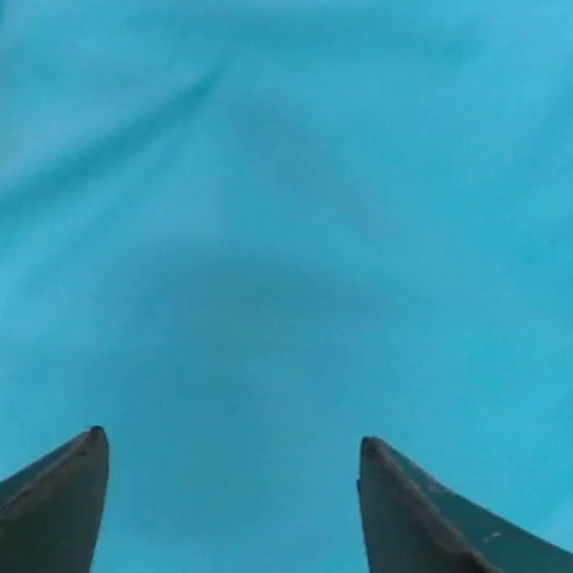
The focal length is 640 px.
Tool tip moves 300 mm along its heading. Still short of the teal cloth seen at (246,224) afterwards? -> No.
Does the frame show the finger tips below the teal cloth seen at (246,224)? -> Yes.
